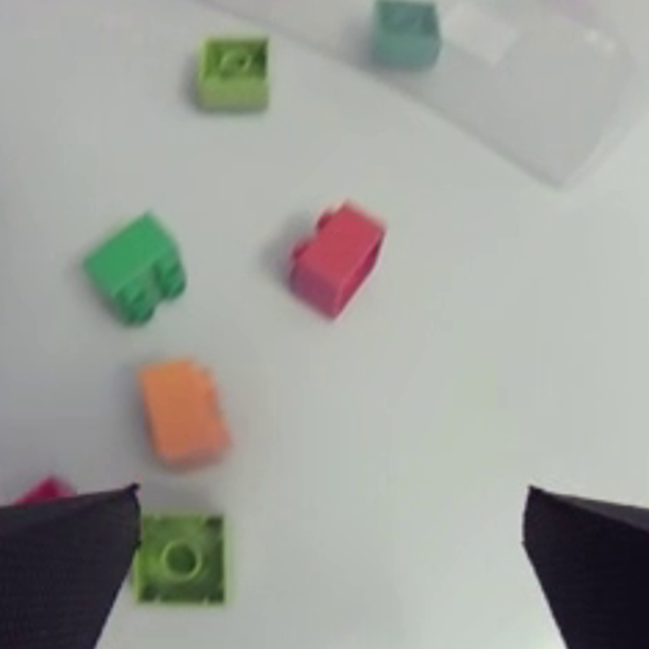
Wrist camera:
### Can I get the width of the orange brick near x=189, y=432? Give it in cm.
2.3 cm

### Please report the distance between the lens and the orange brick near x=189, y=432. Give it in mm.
198 mm

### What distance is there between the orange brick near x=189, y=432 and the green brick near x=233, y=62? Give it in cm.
17.5 cm

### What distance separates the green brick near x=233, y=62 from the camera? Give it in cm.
26.9 cm

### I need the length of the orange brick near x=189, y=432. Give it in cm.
3.5 cm

